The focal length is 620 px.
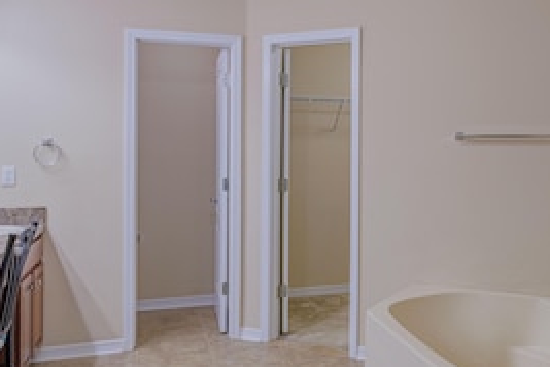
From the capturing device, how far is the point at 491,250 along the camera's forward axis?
334 centimetres

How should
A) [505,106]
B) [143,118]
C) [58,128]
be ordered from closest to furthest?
[505,106], [58,128], [143,118]

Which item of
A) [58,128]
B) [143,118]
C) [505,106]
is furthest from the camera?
[143,118]

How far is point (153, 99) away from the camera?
17.0ft

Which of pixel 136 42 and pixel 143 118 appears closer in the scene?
pixel 136 42

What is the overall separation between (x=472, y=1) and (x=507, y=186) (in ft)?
3.48

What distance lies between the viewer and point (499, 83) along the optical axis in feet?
10.6

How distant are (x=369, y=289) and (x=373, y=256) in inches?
8.2

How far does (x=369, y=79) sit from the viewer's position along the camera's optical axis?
148 inches

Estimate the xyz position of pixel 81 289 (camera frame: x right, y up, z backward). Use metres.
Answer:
(-1.15, -0.64, -4.21)

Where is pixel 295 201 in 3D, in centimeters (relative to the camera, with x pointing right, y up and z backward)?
(20, -14, -536)

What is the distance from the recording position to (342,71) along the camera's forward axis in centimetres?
534

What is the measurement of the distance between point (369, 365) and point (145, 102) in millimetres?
2983

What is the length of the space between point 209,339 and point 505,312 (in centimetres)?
211

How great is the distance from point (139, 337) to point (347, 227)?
1895 mm

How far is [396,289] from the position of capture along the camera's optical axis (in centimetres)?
373

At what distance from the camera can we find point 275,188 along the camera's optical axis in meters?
4.23

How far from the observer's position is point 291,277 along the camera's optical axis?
541 centimetres

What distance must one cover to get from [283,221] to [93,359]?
141 centimetres

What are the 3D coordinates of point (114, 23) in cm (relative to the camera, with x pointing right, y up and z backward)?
(-98, 102, -413)

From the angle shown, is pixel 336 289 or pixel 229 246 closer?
pixel 229 246

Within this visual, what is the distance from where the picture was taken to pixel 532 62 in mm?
3114
